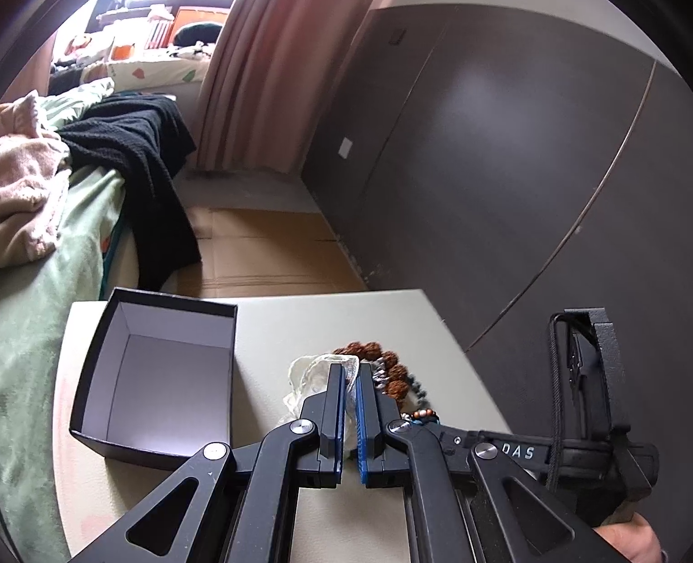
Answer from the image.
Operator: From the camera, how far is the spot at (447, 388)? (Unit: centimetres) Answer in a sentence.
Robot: The spot at (447, 388) lies at roughly 27.8 centimetres from the camera.
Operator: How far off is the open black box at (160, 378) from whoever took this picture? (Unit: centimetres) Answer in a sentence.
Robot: The open black box at (160, 378) sits 17.7 centimetres from the camera.
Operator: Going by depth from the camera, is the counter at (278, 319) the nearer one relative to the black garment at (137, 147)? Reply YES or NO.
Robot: YES
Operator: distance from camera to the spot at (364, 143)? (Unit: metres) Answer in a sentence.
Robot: The depth of the spot at (364, 143) is 1.096 metres.
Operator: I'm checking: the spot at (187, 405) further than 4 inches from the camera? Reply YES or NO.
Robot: YES
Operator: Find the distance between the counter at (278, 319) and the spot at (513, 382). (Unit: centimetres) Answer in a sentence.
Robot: Taking depth into account, the counter at (278, 319) and the spot at (513, 382) are 60.5 centimetres apart.
